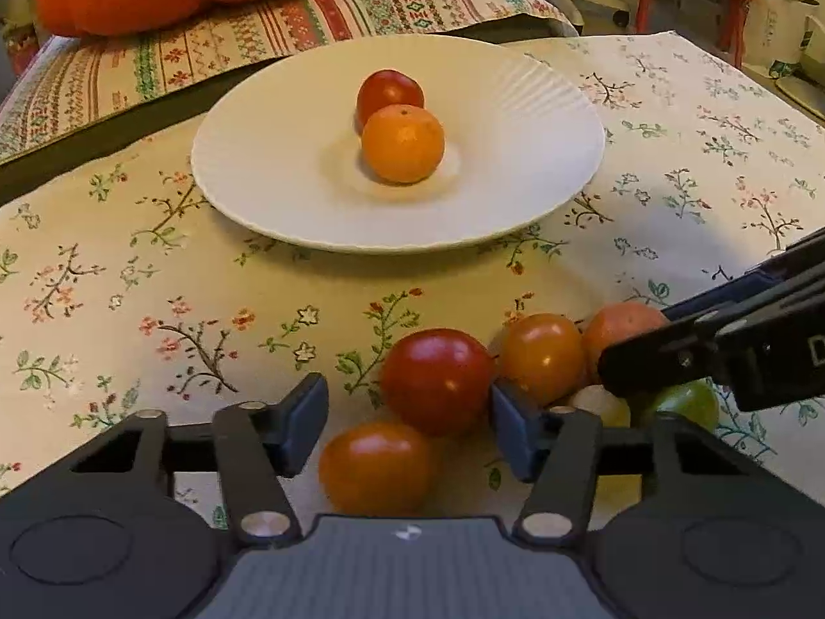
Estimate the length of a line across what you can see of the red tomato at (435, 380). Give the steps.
True span ≈ 3.5 cm
Endpoints: (421, 431), (450, 329)
Span in pixels = √((450 - 421)² + (431 - 329)²) = 106 px
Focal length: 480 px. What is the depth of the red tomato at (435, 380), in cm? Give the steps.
Depth = focal length × true span / span in pixels = 480 × 3.5 / 106 = 15.8 cm
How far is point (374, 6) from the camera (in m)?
0.335
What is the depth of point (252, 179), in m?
0.217
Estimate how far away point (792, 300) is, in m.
0.073
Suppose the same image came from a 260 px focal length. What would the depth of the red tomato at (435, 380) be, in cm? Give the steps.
Depth = focal length × true span / span in pixels = 260 × 3.5 / 106 = 8.6 cm
